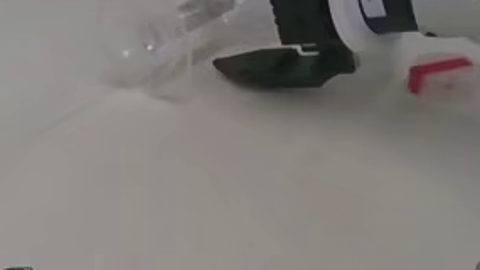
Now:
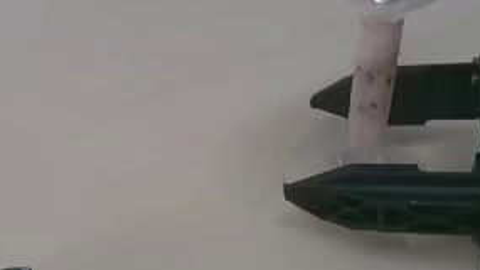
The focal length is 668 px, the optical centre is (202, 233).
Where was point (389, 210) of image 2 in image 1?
moved
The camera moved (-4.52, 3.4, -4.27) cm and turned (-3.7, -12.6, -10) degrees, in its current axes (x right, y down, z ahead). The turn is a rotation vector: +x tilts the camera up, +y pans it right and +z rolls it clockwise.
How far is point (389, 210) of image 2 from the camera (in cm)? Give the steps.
Same point in image 1: it moved, so can't triangulate
Depth by eye ~ 24.4 cm
